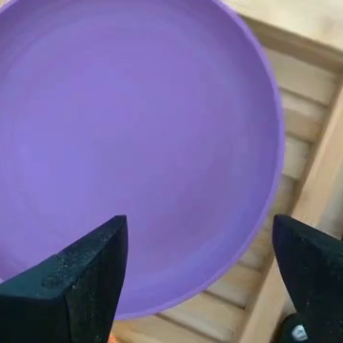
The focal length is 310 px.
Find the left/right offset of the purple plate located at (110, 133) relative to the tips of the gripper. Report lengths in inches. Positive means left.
2.1
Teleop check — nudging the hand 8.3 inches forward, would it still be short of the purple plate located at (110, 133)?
No.
